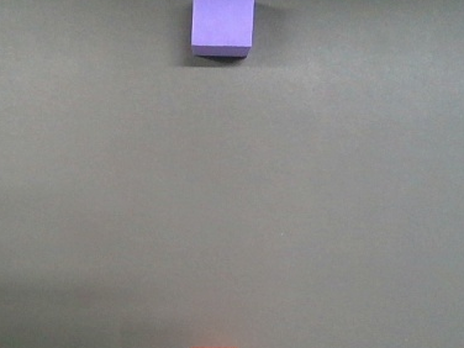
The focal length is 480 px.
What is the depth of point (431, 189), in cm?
54.7
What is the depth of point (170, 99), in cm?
55.2
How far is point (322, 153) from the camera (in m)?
0.55
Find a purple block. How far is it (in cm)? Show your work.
Position in the image: (223, 6)
Endpoints: (193, 19), (252, 21)
Size in pixels = sqrt((252 - 193)^2 + (21 - 19)^2) = 59 px
Actual size: about 5.9 cm
Distance from the camera = focal length * actual size / size in pixels = 480 * 5.9 / 59 = 48.0 cm
